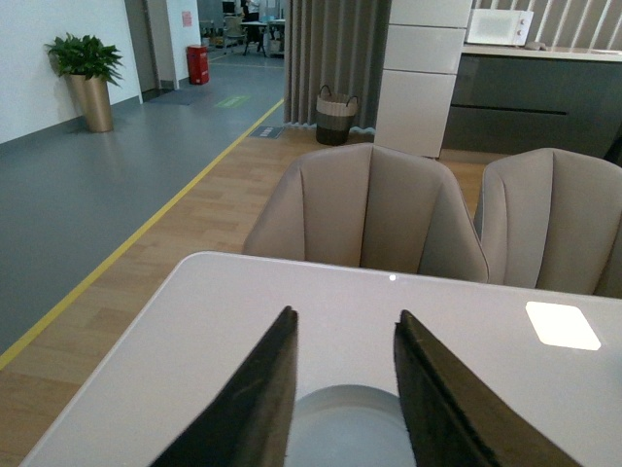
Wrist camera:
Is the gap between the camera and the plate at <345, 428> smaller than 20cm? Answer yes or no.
no
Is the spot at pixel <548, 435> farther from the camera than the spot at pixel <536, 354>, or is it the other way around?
the spot at pixel <536, 354>
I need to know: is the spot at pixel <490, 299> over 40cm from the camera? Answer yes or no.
yes
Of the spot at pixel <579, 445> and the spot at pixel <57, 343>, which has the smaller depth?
the spot at pixel <579, 445>
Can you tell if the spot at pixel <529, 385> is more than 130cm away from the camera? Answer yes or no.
no
